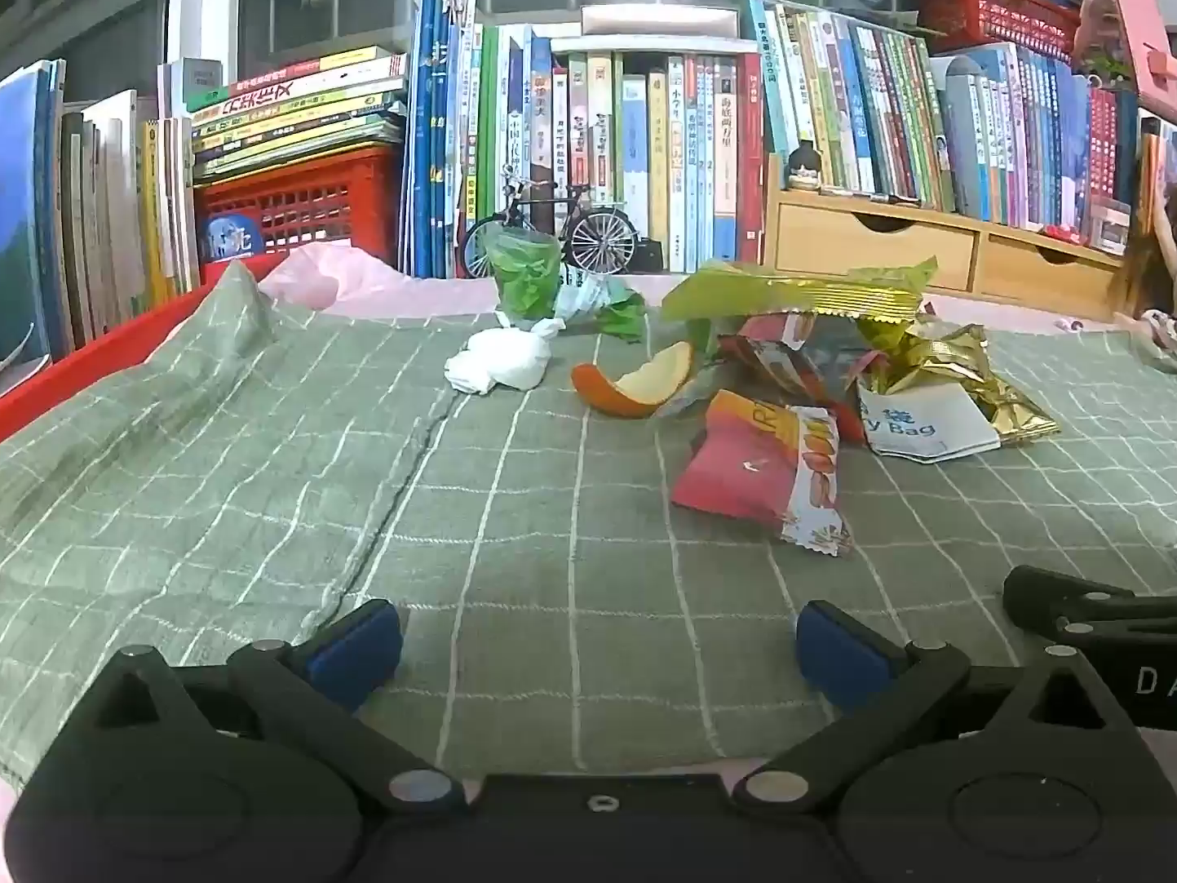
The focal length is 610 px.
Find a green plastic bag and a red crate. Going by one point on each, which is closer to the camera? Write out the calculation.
Green plastic bag: at (529, 275), depth ~ 31.8 cm
Red crate: at (297, 206), depth ~ 50.5 cm
Comparison: 31.8 < 50.5
Answer: green plastic bag
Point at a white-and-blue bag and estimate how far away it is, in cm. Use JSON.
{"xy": [925, 426], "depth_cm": 25.2}
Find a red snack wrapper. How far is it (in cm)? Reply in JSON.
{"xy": [758, 471], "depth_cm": 18.9}
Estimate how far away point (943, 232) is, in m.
0.542
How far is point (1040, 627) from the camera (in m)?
0.137
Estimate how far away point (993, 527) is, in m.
0.191
